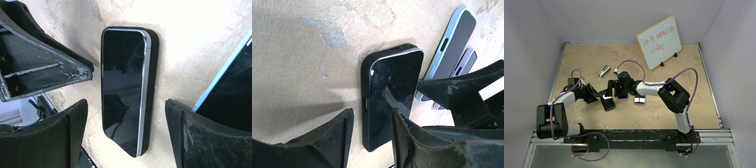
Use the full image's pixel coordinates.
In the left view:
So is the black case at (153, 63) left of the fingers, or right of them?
Right

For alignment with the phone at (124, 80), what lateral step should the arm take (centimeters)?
0.3 centimetres left

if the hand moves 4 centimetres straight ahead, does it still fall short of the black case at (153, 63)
No

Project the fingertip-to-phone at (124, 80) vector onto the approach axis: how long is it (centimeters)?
3.1 centimetres

